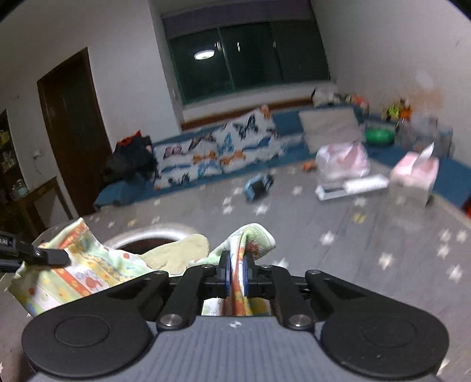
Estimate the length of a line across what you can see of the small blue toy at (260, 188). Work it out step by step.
True span ≈ 4.4 cm
Edge pixels: (253, 177), (264, 195)
Span in the image = √((264 − 253)² + (195 − 177)²) = 21 px
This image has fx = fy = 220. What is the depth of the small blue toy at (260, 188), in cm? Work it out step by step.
Depth = focal length × true span ÷ span in the image = 220 × 4.4 ÷ 21 = 46.1 cm
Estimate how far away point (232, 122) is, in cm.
187.0
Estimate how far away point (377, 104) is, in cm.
177.5
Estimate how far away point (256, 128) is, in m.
1.860
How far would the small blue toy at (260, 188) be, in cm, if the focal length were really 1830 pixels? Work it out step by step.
Depth = focal length × true span ÷ span in the image = 1830 × 4.4 ÷ 21 = 383.4 cm
